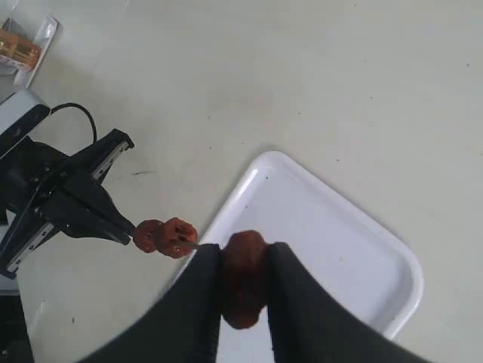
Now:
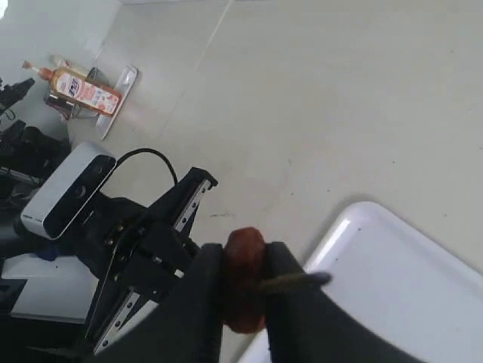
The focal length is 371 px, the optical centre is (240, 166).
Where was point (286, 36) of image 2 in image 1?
out of view
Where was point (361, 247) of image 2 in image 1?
[267, 194]
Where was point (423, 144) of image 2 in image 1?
[324, 95]
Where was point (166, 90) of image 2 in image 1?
[88, 44]
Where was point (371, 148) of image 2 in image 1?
[280, 101]
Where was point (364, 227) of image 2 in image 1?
[271, 175]
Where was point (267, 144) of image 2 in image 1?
[187, 99]
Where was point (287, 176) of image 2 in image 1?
[205, 130]
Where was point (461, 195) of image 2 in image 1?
[351, 141]
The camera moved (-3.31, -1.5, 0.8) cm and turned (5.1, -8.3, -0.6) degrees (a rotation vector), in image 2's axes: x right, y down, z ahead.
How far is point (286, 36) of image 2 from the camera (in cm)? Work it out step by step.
Match in image 1: out of view, so can't triangulate
Depth ≈ 56.2 cm
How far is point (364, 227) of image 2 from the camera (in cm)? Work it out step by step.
Match in image 1: (271, 175)
Lens distortion: small
With the camera's turn undone = (271, 175) rotated by (-5.1, 8.3, 0.6) degrees = (326, 209)
Parallax in x = 326 − 364 = -38 px
Pixels from centre = 326 − 240 = 86 px
Depth = (focal length × move right − pixels from centre × move ahead) / parallax = (371 × (-3.31) − 86 × 0.8) / (-38) = (-1228.01 − 68.8) / (-38) = -1296.81 / (-38) = 34.1 cm
